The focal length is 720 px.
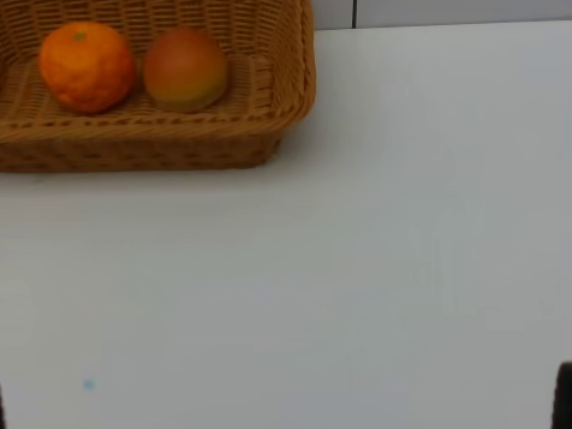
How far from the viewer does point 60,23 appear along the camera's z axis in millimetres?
636

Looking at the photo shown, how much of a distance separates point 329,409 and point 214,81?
0.283 m

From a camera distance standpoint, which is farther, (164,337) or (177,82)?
(177,82)

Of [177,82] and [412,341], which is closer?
[412,341]

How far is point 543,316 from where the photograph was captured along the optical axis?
45.9 cm

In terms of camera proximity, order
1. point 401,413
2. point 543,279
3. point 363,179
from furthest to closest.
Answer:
point 363,179 → point 543,279 → point 401,413

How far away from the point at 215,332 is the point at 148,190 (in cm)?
14.4

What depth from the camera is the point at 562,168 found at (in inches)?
21.68

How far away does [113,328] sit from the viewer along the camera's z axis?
462 millimetres

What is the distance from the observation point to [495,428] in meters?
0.408

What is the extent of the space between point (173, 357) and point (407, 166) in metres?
0.234

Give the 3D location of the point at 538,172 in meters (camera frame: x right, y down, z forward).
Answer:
(0.186, -0.031, 0.548)

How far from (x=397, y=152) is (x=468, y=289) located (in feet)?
0.458

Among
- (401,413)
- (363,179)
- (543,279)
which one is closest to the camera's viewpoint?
(401,413)

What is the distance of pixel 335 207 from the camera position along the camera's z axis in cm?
53.1

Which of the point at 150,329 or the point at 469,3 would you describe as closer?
the point at 150,329

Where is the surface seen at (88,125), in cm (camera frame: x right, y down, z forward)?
(-13.7, -6.2, 50.0)

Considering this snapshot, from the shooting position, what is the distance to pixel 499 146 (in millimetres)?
571

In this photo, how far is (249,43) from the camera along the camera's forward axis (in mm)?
649

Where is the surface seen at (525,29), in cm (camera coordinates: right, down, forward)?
(21.8, -16.9, 68.0)

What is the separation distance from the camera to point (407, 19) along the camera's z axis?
0.686m

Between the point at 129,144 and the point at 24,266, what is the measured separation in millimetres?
113

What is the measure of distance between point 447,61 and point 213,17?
0.210 metres
